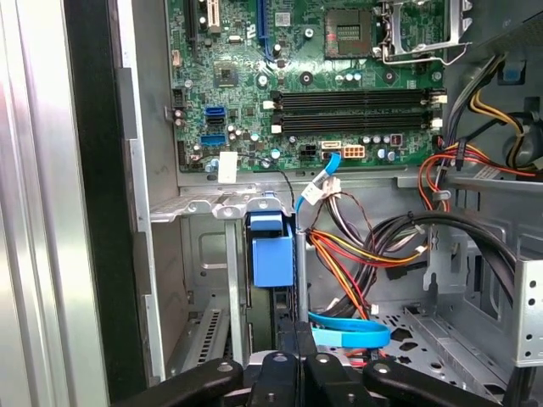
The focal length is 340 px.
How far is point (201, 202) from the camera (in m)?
0.169
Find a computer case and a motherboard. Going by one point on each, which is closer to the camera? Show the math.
Computer case: at (153, 127), depth: about 25.2 cm
Motherboard: at (314, 86), depth: about 30.0 cm
Compare the depths: 25.2 < 30.0
Closer: computer case
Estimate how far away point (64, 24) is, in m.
0.144
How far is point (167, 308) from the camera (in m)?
0.258
